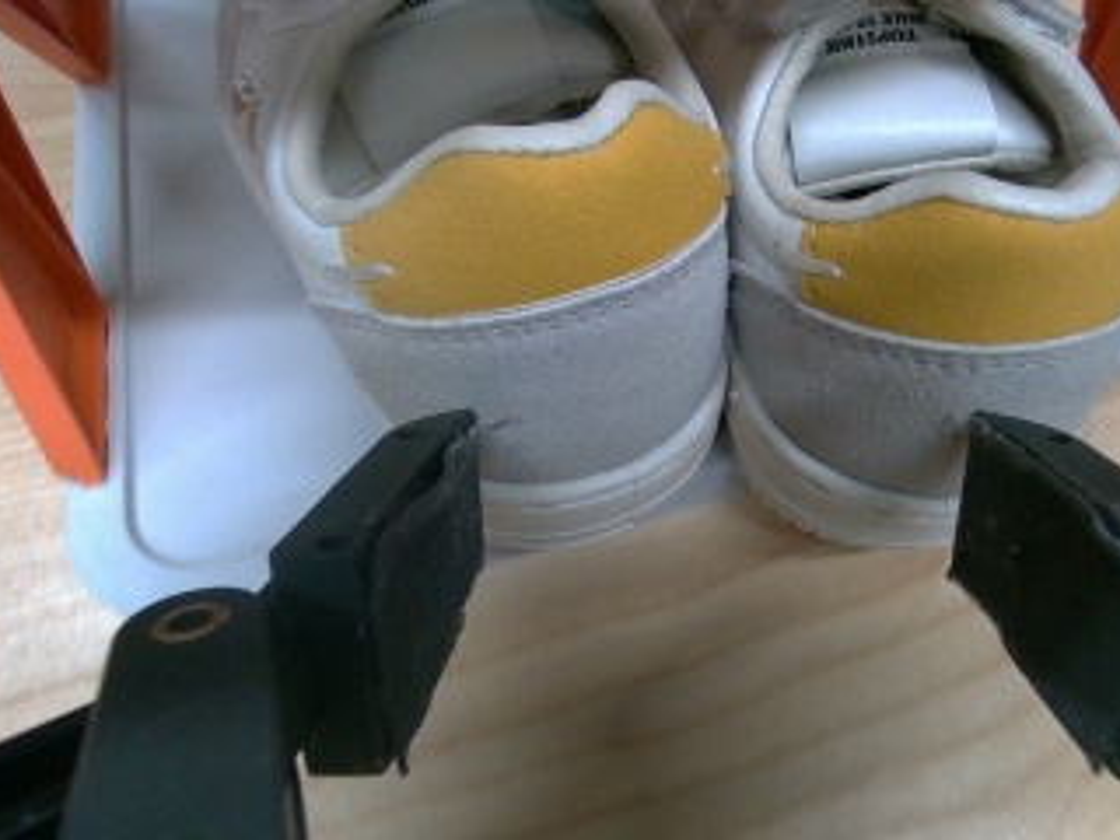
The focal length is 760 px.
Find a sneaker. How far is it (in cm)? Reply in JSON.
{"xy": [474, 138], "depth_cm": 7.8}
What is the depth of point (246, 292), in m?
0.16
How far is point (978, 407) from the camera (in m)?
0.10
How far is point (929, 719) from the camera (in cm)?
13.2
